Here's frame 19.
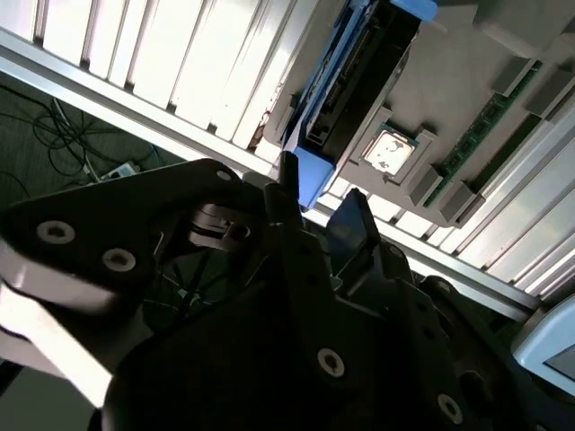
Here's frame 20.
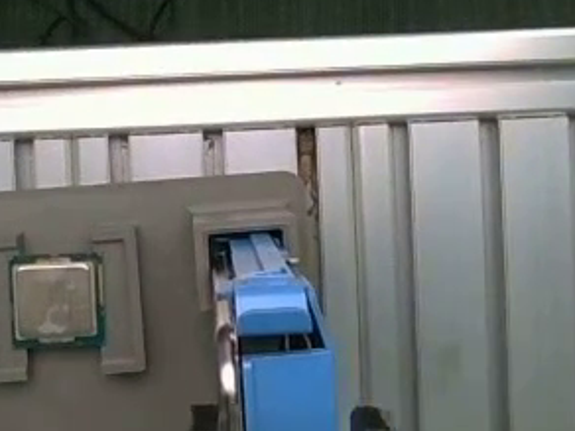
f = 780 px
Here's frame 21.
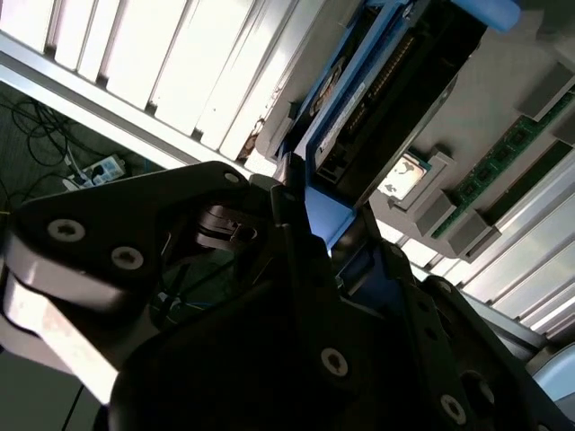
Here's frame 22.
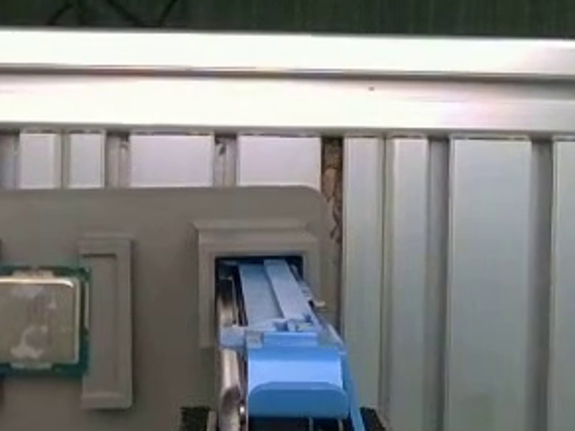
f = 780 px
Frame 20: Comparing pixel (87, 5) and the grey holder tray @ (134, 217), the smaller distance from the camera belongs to the grey holder tray @ (134, 217).
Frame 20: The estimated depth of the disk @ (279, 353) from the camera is 17.8 centimetres.
